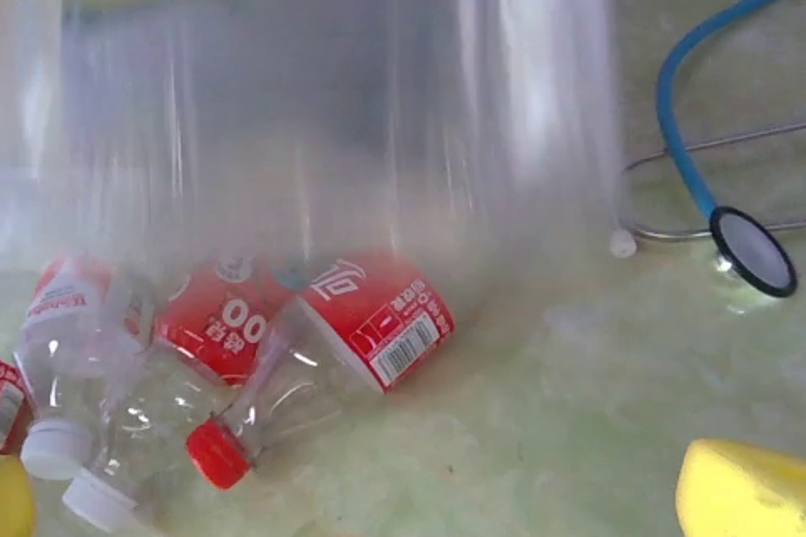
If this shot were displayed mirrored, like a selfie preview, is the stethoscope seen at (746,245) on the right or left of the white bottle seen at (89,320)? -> left
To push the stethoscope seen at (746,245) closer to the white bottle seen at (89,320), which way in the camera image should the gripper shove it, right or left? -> left
